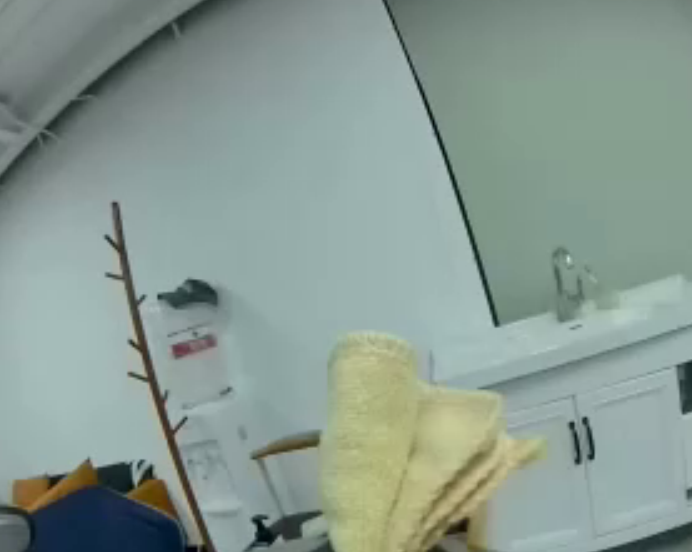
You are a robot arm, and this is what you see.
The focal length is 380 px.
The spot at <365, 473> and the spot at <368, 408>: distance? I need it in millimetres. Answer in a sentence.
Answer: A straight line from the spot at <365, 473> to the spot at <368, 408> would be 17 millimetres long.
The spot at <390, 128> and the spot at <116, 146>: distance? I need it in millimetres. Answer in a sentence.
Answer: A straight line from the spot at <390, 128> to the spot at <116, 146> would be 1529 millimetres long.
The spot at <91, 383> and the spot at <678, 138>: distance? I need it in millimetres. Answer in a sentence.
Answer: A straight line from the spot at <91, 383> to the spot at <678, 138> would be 3252 millimetres long.
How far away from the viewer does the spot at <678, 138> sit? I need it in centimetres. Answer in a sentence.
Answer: The distance from the camera to the spot at <678, 138> is 130.2 centimetres.
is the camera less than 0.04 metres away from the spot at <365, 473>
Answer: nope
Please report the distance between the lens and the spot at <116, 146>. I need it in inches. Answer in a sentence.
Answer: The depth of the spot at <116, 146> is 78.0 inches.
